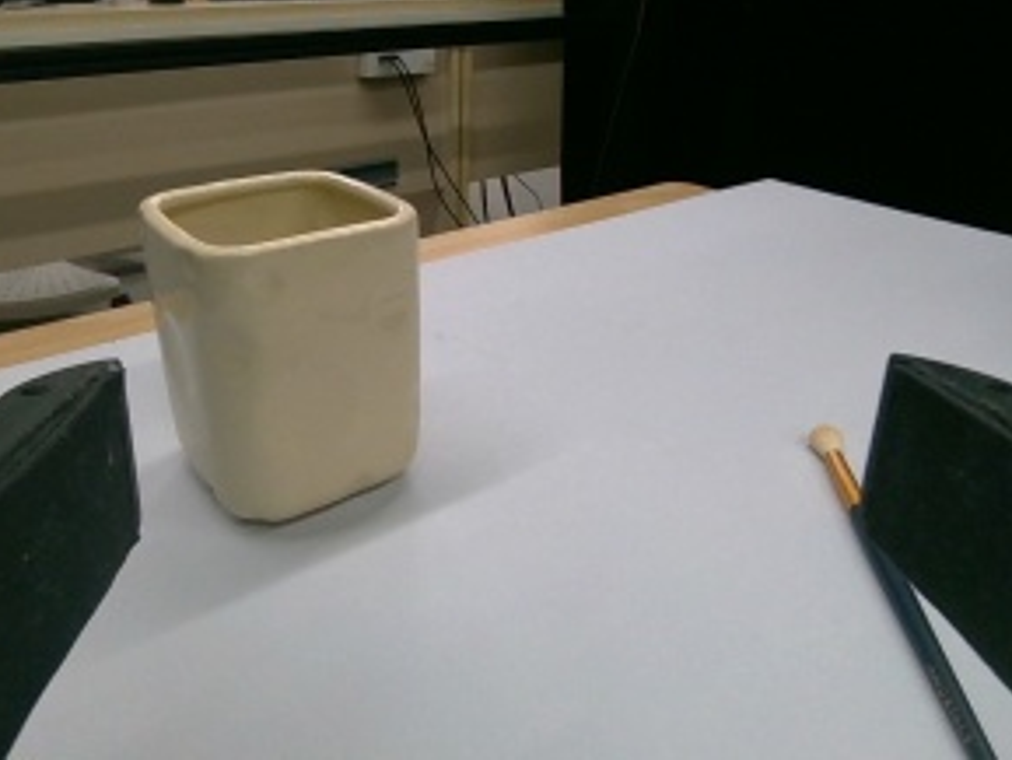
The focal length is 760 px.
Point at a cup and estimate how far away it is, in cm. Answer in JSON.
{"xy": [285, 341], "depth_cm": 25.1}
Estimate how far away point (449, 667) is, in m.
0.22
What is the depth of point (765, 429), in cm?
33.5
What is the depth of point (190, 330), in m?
0.24
